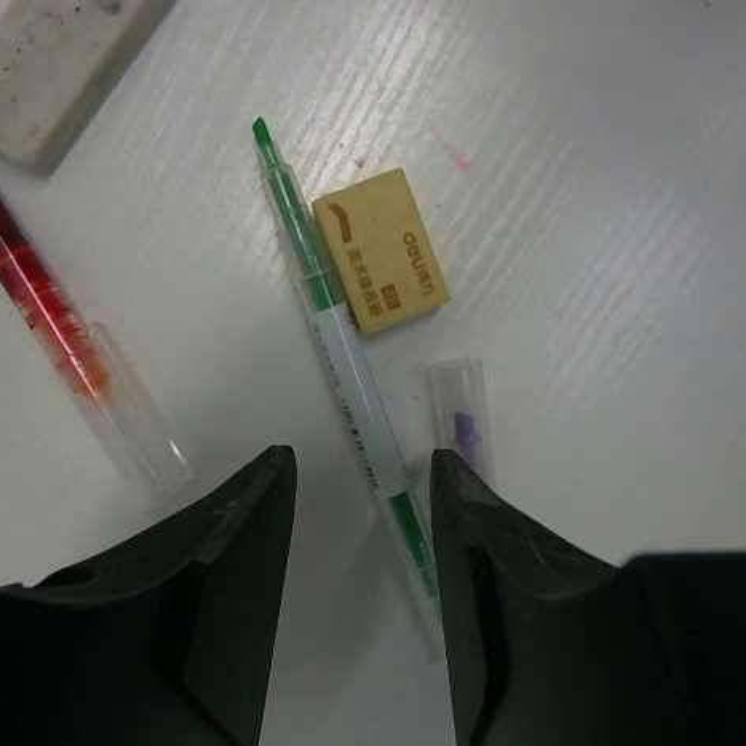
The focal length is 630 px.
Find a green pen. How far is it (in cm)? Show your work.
Pixel: (325, 304)
Edges: (258, 120), (440, 619)
Span in the image = √((440 − 258)² + (619 − 120)²) = 531 px
Actual span ≈ 13.0 cm
Distance = focal length × actual span / span in the image = 630 × 13.0 / 531 = 15.4 cm
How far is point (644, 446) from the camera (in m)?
0.165
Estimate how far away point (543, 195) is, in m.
0.152
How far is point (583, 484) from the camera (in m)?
0.165
